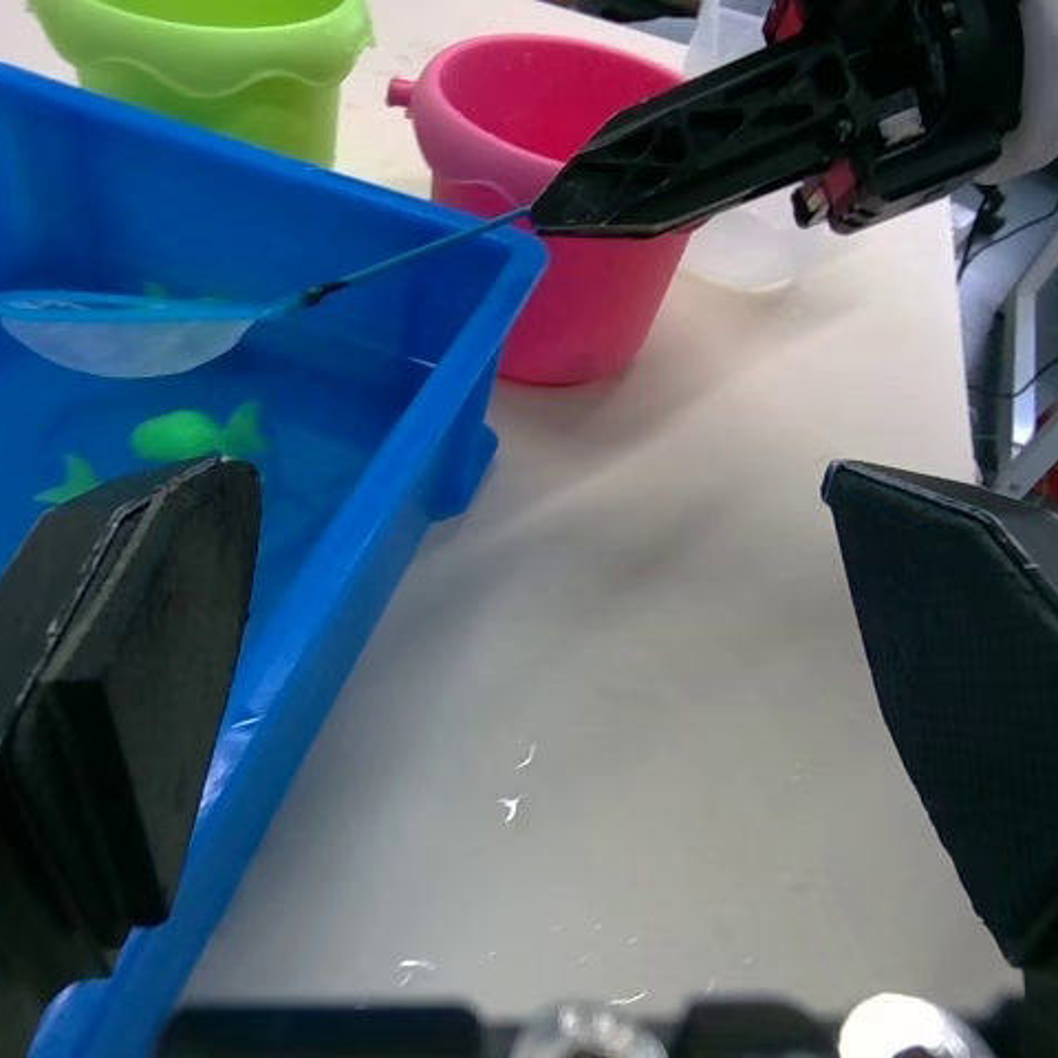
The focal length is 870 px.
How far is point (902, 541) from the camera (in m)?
0.083
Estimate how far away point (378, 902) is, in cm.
19.5
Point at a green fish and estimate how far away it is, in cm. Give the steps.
Position in the image: (179, 435)
Edges: (131, 444), (258, 428)
Span in the image = sqrt((258 - 131)^2 + (444 - 428)^2) = 128 px
Physical span: about 3.8 cm
Depth = focal length * physical span / span in the image = 870 * 3.8 / 128 = 25.8 cm
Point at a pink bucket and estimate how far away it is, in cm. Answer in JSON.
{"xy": [503, 109], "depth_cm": 31.6}
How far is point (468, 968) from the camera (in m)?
0.190
